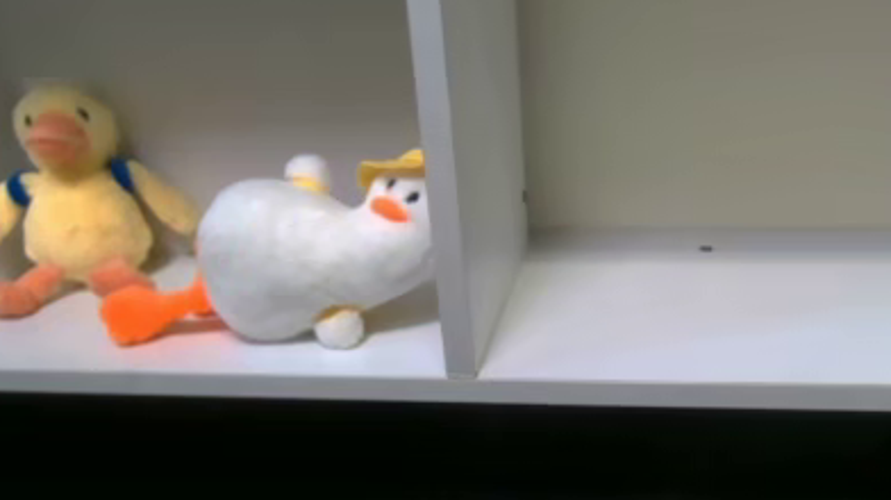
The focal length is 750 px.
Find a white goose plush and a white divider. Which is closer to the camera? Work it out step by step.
White goose plush: at (307, 260), depth ≈ 33.1 cm
White divider: at (464, 82), depth ≈ 29.7 cm
Compare the depths: 29.7 < 33.1
Answer: white divider
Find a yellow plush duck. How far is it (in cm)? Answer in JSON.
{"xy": [71, 201], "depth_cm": 41.3}
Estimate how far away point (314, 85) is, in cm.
44.3
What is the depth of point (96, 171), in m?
0.426
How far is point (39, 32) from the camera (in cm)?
43.8
